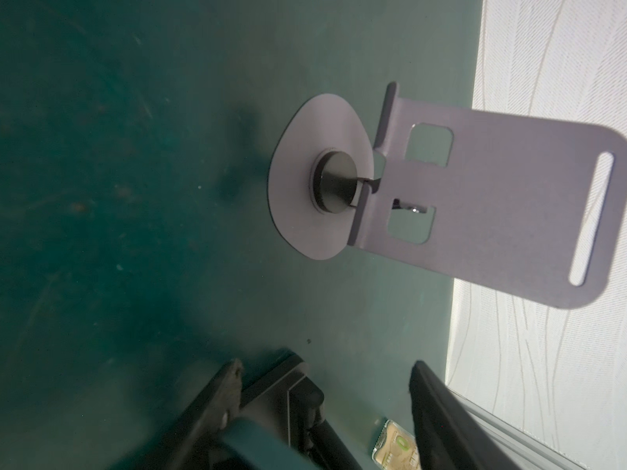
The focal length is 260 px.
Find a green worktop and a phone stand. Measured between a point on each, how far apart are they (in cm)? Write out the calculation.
Green worktop: pixel (98, 204), depth ≈ 7.8 cm
Phone stand: pixel (464, 195), depth ≈ 9.6 cm
Difference in the image plane ≈ 11.8 cm
Depth difference = 9.6 − 7.8 = 1.8 cm
Distance = √(difference in the image plane² + depth difference²) = √(11.8² + 1.8²) = 11.9 cm
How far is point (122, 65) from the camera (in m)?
0.077
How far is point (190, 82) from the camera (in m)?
0.091
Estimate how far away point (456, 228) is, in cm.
9.6
